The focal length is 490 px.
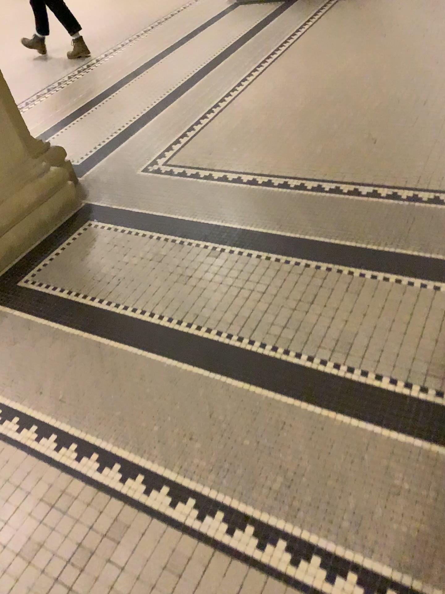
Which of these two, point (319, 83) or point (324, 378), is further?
point (319, 83)

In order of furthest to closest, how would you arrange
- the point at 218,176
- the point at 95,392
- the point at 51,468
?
the point at 218,176
the point at 95,392
the point at 51,468

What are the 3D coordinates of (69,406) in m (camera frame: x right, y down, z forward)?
(-0.47, 0.35, 1.51)

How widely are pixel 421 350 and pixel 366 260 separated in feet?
1.46

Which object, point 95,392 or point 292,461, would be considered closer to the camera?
point 292,461

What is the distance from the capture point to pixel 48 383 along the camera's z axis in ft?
5.26

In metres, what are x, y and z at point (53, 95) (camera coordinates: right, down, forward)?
(-1.35, -1.57, 3.96)

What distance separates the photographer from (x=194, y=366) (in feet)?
5.10

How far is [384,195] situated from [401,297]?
2.06 ft

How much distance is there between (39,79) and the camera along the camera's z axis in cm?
424

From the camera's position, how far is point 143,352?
5.37 feet

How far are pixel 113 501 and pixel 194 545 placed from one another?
0.82 ft

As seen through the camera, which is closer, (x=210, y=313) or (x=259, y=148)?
(x=210, y=313)

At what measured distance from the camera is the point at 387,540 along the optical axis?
1.07m

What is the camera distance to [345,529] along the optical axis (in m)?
1.11

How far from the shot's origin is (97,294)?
74.9 inches

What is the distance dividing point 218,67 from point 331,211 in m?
2.19

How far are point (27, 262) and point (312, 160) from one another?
1.41m

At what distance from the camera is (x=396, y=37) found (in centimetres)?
340

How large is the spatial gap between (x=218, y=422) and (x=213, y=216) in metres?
1.07

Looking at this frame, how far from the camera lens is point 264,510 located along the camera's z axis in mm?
1173

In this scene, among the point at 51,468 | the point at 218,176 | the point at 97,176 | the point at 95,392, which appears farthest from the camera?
the point at 97,176

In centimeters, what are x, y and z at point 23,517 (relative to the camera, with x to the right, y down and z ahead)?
(-51, 58, 127)
